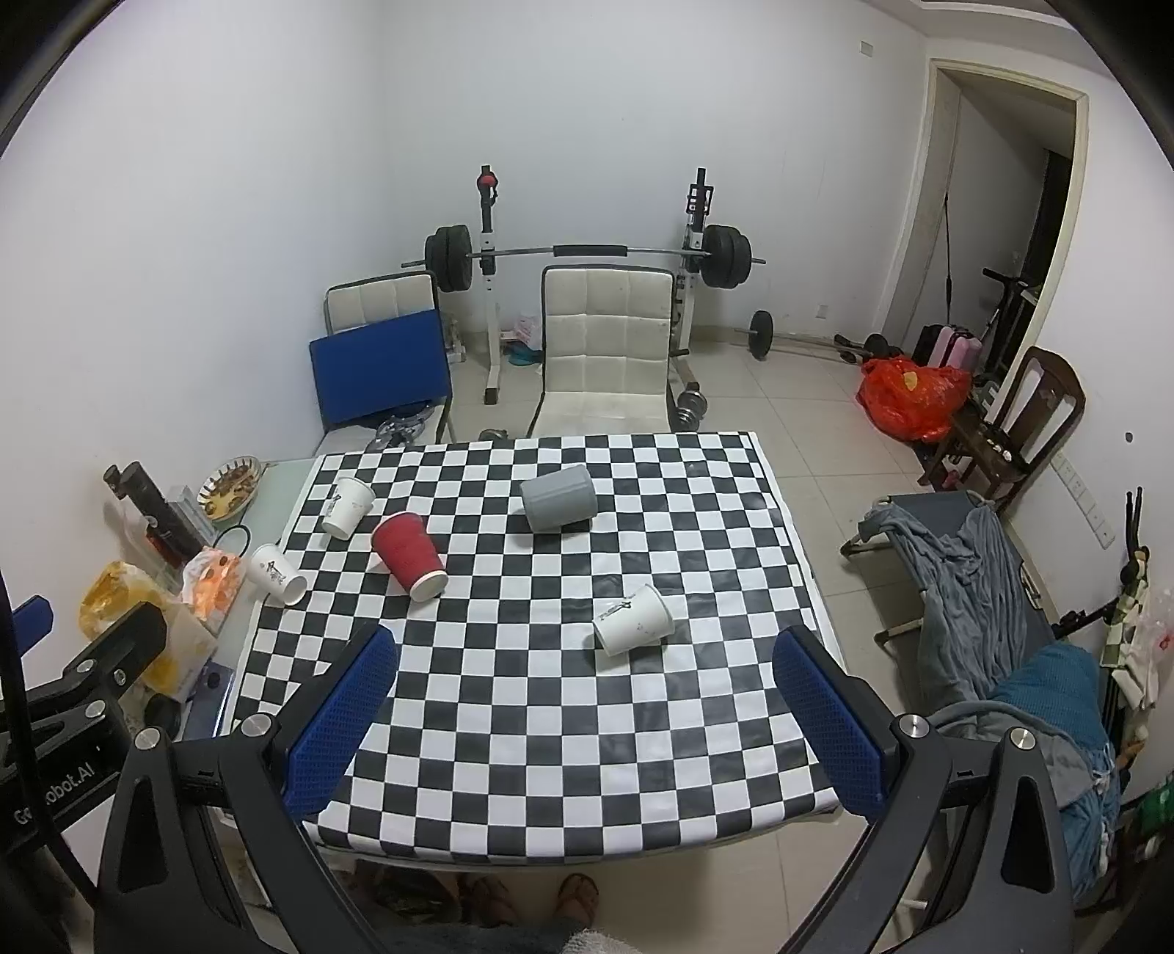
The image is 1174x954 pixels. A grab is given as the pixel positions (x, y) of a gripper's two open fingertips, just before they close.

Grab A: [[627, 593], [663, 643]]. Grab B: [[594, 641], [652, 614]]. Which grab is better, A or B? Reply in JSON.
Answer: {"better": "A", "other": "finger_hits_object"}

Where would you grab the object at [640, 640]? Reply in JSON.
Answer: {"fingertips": [[621, 595], [664, 644]]}

